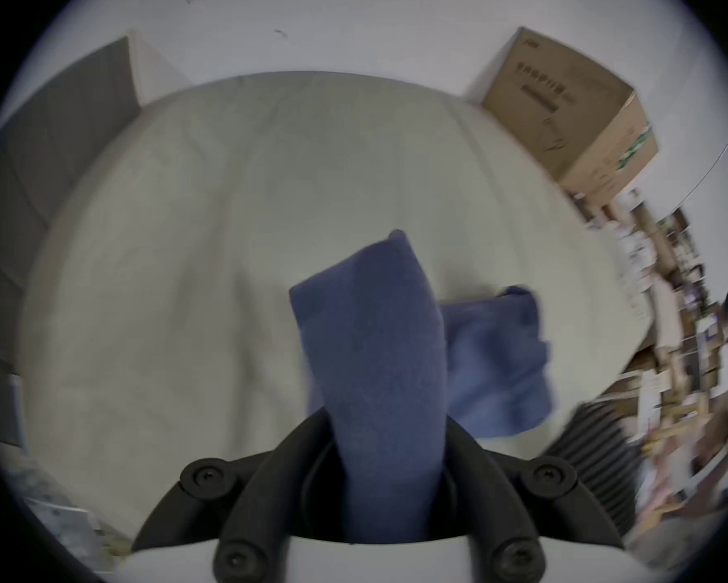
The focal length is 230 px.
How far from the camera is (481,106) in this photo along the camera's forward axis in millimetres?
808

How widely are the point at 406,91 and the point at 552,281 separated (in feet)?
2.60

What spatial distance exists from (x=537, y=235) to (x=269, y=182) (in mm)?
525

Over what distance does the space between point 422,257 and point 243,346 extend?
0.23 meters

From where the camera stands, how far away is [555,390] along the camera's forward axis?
0.848ft

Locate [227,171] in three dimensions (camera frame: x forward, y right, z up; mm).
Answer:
(298, -217, 186)

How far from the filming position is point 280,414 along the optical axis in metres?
0.19

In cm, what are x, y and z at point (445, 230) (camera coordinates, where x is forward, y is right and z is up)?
(33.1, 12.3, 9.3)

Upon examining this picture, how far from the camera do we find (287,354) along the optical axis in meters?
0.21

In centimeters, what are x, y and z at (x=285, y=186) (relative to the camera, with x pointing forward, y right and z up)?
(30.4, -11.5, 15.0)

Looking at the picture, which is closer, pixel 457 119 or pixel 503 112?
pixel 457 119

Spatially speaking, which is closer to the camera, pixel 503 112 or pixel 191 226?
pixel 191 226

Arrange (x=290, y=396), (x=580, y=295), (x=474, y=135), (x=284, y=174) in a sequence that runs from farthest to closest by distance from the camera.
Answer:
1. (x=474, y=135)
2. (x=580, y=295)
3. (x=284, y=174)
4. (x=290, y=396)

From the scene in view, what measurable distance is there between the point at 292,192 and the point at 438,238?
218 mm

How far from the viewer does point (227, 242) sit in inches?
9.78

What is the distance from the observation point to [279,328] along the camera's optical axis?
0.728 ft

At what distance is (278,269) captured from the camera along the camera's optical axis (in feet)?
0.81

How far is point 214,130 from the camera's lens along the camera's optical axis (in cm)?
34.5

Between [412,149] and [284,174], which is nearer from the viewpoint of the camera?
[284,174]

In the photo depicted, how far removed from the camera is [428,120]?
528mm

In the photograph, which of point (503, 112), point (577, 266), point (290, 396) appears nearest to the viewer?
point (290, 396)

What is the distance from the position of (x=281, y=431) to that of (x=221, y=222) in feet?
0.83

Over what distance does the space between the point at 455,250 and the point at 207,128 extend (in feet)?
1.81
